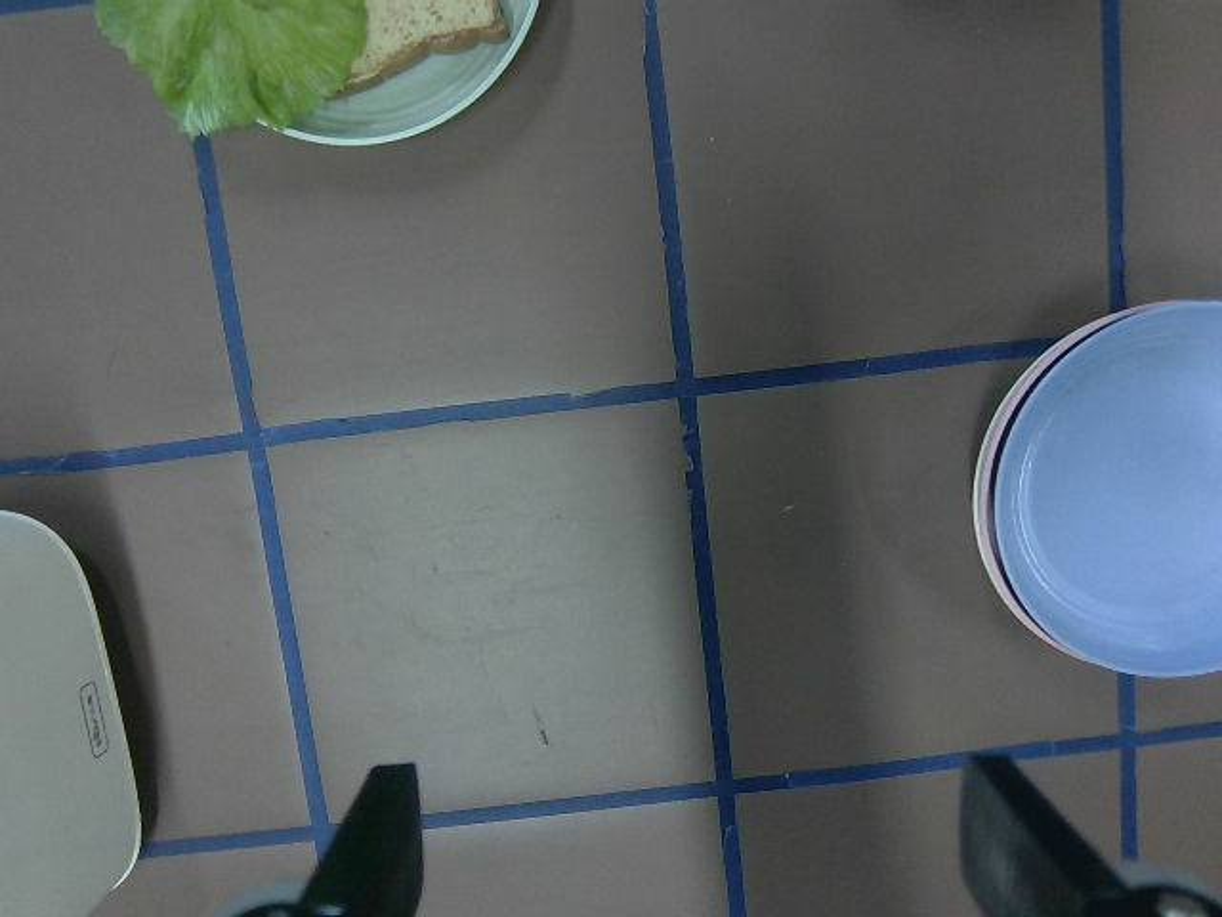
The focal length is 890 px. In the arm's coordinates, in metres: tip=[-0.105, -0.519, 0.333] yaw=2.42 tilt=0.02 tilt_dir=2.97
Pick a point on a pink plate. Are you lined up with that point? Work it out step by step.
Pink plate: at (984, 505)
Where the gripper would land: (630, 502)
Gap right in the picture ≈ 0.191 m
Gap up in the picture ≈ -0.002 m
Picture right, in the arm's axes = (cos(yaw), sin(yaw)) = (cos(2.42), sin(2.42)) = (-0.751, 0.661)
Picture up, in the arm's axes = (-sin(yaw), cos(yaw)) = (-0.661, -0.751)
Move = gap right × picture right + gap up × picture up = 0.191 × (-0.751, 0.661) + (-0.002) × (-0.661, -0.751) = (-0.142, 0.128) m
Goal = tip + move = (-0.105, -0.519) + (-0.142, 0.128) = (-0.247, -0.391) m
Length of the move = √((-0.142)² + 0.128²) = 0.191 m
Lined up (within 0.02 m)? 0.191 ≥ 0.02, so no
